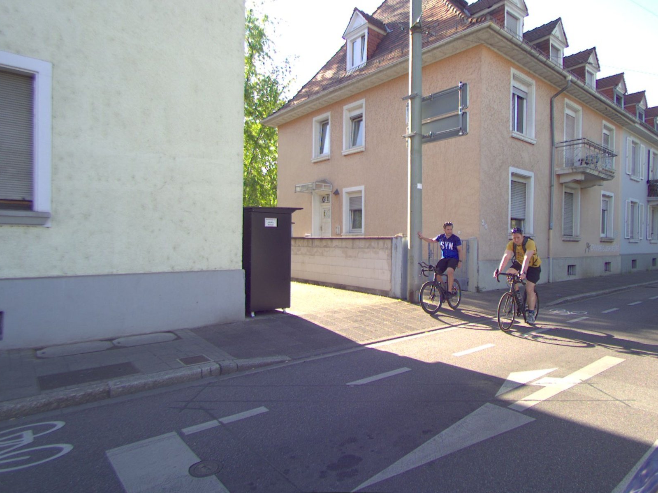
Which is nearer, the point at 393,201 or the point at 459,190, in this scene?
the point at 459,190

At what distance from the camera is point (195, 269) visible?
266 inches

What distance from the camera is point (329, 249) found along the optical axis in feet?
39.7

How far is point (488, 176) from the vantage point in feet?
39.9

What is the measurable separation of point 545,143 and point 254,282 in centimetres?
1227

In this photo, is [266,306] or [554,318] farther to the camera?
[554,318]

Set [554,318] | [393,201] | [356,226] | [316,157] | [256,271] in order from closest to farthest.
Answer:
[256,271], [554,318], [393,201], [356,226], [316,157]

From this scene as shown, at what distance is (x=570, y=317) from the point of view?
8386 mm

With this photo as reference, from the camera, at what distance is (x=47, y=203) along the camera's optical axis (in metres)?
5.56

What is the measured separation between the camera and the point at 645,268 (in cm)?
2179

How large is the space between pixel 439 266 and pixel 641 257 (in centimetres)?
1956

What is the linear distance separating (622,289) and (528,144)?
5.73 meters

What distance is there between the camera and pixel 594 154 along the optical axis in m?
14.8

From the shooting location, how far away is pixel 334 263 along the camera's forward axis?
11950 mm

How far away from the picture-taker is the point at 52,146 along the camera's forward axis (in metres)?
5.57

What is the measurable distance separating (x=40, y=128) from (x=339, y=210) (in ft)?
40.7

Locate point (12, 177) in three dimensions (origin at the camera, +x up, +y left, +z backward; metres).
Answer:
(0.86, 4.10, -5.46)

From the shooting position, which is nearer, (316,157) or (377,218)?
(377,218)

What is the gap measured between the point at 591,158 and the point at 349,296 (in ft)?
36.8

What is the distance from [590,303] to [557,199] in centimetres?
606

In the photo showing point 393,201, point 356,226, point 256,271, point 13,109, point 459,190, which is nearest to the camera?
point 13,109

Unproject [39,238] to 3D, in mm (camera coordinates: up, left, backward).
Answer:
(95, 3807, -5526)

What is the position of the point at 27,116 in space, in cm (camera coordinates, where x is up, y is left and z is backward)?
(165, 397, -552)
